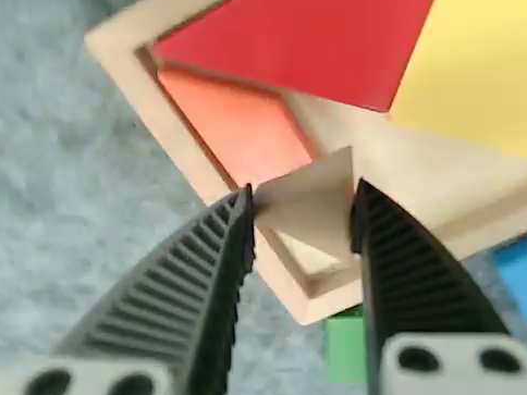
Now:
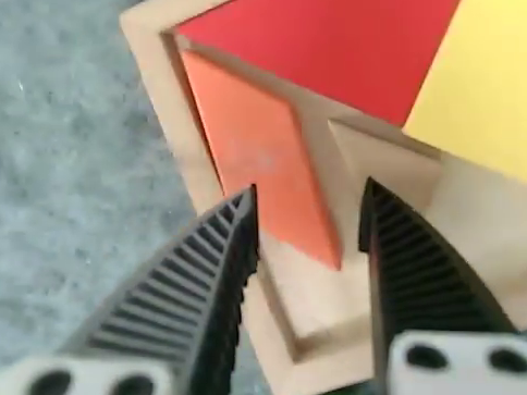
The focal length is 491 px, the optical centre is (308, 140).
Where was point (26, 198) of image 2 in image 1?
[34, 209]
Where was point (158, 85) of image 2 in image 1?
[143, 99]
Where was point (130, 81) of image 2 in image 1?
[106, 89]
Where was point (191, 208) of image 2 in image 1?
[196, 193]
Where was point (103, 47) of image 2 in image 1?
[68, 59]
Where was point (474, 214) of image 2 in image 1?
[448, 166]
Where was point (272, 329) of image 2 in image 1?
[288, 275]
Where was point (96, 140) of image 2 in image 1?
[87, 149]
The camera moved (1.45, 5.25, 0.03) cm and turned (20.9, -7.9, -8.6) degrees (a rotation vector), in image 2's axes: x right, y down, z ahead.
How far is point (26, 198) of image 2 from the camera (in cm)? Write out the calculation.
Match in image 1: (34, 209)
Lens distortion: small
Corrected for the turn = (34, 209) rotated by (-20.9, 7.9, 8.6) degrees = (72, 357)
Shift in y = 357 − 198 = 159 px
Pixels from centre = 357 − 140 = 217 px
Depth = (focal length × move down − pixels from centre × move ahead) / shift = (491 × 5.25 − 217 × 0.03) / 159 = (2577.75 − 6.51) / 159 = 2571.24 / 159 = 16.2 cm
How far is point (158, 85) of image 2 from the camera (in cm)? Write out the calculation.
Match in image 1: (143, 99)
Lens distortion: small
Corrected for the turn = (143, 99) rotated by (-20.9, 7.9, 8.6) degrees = (207, 260)
Shift in y = 260 − 85 = 175 px
Pixels from centre = 260 − 140 = 120 px
Depth = (focal length × move down − pixels from centre × move ahead) / shift = (491 × 5.25 − 120 × 0.03) / 175 = (2577.75 − 3.6) / 175 = 2574.15 / 175 = 14.7 cm
